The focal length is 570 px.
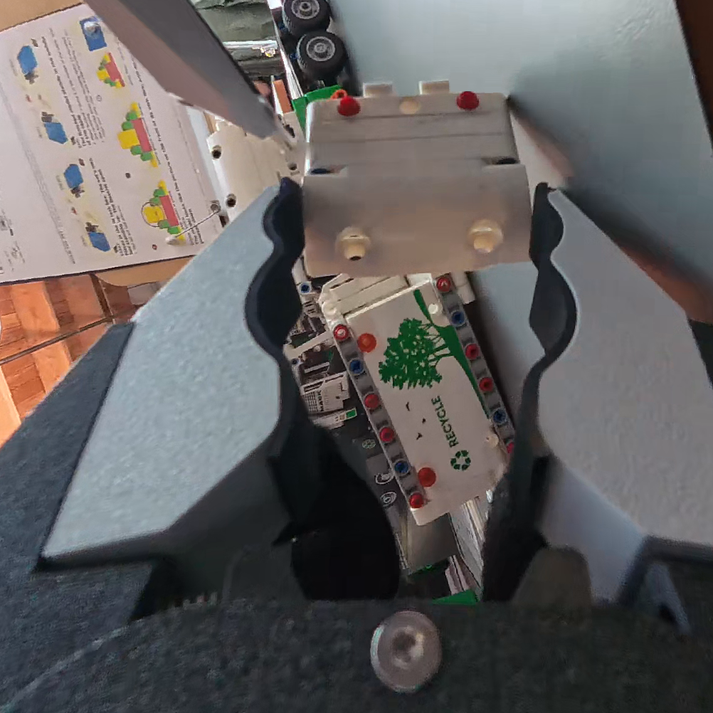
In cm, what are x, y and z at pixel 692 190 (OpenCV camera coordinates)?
(5.9, -2.9, 9.1)

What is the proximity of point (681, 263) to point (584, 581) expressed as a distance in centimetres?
6.9

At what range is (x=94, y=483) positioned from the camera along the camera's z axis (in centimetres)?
7.5

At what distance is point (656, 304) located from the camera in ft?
0.30

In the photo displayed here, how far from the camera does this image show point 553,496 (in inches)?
2.86

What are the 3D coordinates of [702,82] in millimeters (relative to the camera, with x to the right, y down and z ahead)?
(55, -44, 79)

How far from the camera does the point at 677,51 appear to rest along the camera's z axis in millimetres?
81

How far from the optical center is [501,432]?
25.9 centimetres

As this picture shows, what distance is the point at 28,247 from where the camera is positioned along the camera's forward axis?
0.77 m

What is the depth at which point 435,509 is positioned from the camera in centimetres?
26.2

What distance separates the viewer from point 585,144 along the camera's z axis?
118mm

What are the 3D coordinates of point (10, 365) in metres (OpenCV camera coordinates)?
(-2.930, -0.014, 5.410)

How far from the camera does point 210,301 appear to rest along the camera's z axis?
100 millimetres
